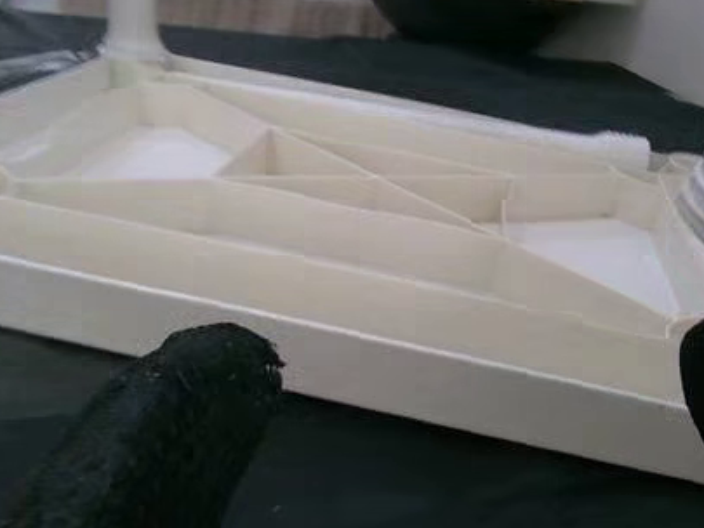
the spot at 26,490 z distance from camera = 6.4 centimetres
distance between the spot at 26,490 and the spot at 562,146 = 50.9 centimetres
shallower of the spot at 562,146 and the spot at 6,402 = the spot at 6,402
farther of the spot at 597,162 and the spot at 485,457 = the spot at 597,162
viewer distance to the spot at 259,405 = 9.6 centimetres
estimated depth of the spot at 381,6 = 107.9 centimetres
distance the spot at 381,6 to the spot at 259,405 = 106.7 centimetres
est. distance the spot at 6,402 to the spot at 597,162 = 41.0 centimetres
